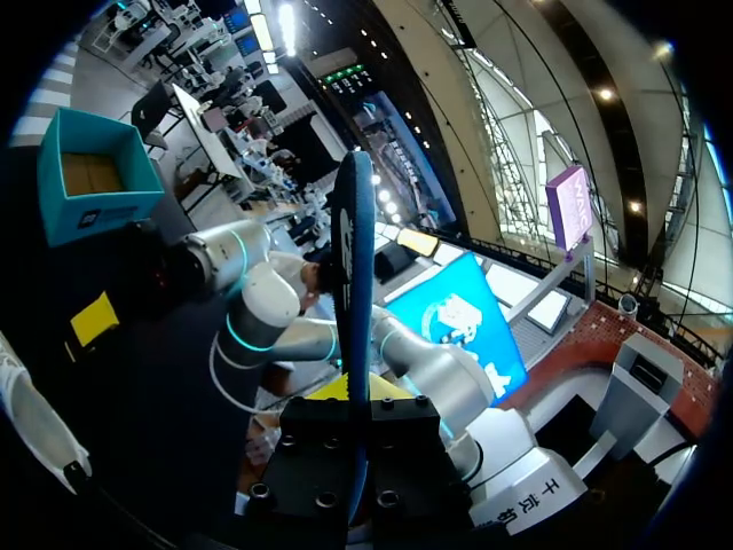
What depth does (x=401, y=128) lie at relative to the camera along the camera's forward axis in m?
5.846

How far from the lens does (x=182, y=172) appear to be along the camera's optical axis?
2.178 m

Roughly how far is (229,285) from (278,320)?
0.298 feet

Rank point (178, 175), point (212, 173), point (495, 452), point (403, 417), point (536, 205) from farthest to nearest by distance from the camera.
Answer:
point (536, 205) > point (178, 175) > point (212, 173) > point (495, 452) > point (403, 417)

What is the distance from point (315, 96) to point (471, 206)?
542.5 cm

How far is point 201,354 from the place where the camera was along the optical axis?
525 millimetres

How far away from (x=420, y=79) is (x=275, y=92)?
4.140 metres

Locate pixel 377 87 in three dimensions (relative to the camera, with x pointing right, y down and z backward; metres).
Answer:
(0.378, -5.614, -5.406)

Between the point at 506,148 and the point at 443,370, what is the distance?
20.239 feet

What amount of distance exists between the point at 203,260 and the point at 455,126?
20.102 ft

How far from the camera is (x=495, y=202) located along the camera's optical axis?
17.447ft

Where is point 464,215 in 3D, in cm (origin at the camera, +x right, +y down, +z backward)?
(268.5, -173.6, -596.3)

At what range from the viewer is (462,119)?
14.728ft

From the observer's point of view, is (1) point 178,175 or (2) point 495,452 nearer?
(2) point 495,452

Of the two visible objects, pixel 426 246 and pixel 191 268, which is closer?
pixel 191 268

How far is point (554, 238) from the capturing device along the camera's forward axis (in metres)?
1.596

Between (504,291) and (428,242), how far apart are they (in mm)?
2805

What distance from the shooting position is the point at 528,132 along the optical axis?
3.804 m

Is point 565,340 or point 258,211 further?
point 258,211

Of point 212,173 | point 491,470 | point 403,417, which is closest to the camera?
point 403,417

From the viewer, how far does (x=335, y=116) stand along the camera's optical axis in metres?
5.777

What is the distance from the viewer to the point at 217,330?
652 mm

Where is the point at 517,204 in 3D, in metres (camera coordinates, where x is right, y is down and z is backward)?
(3.638, -1.814, -4.745)
